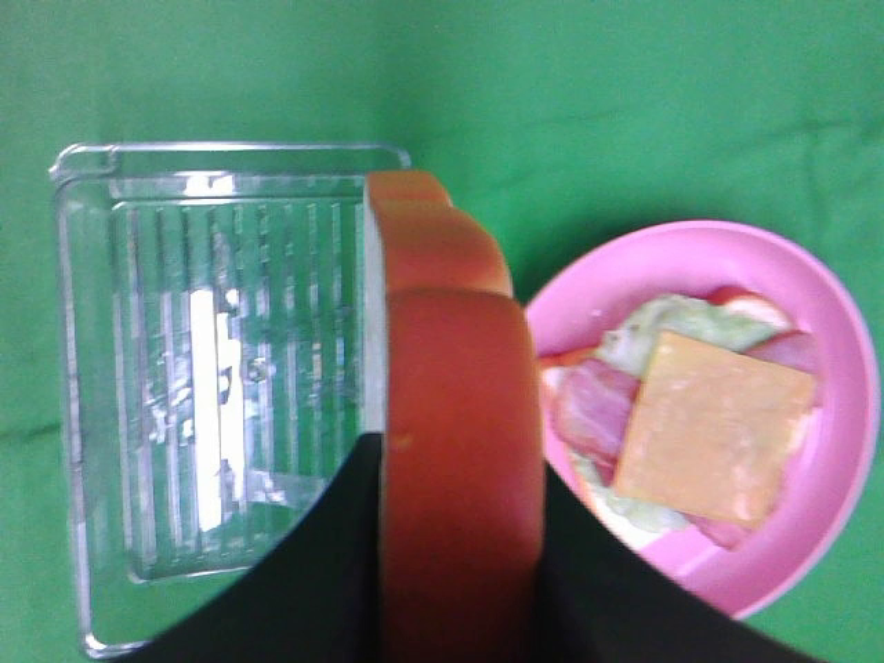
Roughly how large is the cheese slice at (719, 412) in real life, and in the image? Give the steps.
Actual size: about 8.0 cm
Edge pixels: (689, 513), (738, 353)
Size in the image = sqrt((738 - 689)^2 + (513 - 353)^2) = 167 px
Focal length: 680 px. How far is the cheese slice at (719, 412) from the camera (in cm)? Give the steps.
Distance from the camera = focal length * actual size / size in the image = 680 * 8.0 / 167 = 32.6 cm
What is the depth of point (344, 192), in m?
0.319
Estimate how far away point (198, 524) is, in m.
0.320
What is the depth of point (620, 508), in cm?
33.2
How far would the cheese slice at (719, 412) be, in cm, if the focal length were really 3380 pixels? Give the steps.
Distance from the camera = focal length * actual size / size in the image = 3380 * 8.0 / 167 = 161.9 cm
